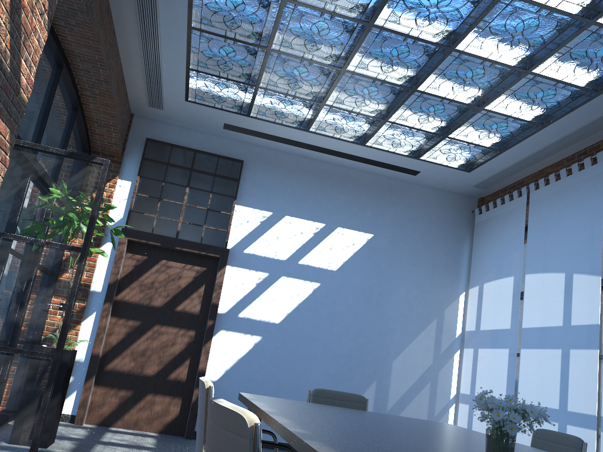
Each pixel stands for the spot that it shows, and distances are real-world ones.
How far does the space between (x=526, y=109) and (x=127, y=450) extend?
5.35 meters

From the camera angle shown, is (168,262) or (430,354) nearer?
(168,262)

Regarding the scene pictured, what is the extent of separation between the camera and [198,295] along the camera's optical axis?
22.6 feet

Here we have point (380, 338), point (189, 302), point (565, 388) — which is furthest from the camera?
point (380, 338)

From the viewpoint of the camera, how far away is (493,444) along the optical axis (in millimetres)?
2151

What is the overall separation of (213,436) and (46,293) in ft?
9.07

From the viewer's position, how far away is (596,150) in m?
5.80

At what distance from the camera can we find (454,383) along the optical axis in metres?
7.42

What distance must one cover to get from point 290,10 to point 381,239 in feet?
12.6

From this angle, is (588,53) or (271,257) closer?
(588,53)

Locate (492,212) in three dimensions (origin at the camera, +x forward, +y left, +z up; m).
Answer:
(7.43, -2.72, 0.49)

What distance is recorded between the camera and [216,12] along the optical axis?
467 centimetres

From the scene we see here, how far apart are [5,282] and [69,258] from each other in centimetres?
48

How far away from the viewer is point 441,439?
2.88 meters

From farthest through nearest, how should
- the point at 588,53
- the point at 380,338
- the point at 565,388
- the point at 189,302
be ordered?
the point at 380,338, the point at 189,302, the point at 565,388, the point at 588,53

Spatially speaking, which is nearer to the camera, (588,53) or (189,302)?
(588,53)

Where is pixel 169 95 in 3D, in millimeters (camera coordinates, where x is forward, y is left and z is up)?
(6347, 1608, 1840)

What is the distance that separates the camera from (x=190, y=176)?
702cm

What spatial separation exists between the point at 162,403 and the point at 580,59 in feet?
19.2

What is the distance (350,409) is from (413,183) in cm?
450

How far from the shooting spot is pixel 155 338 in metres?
6.67

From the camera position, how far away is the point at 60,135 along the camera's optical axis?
5653mm

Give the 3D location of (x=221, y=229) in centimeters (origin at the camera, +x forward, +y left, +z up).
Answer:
(700, 108, 23)
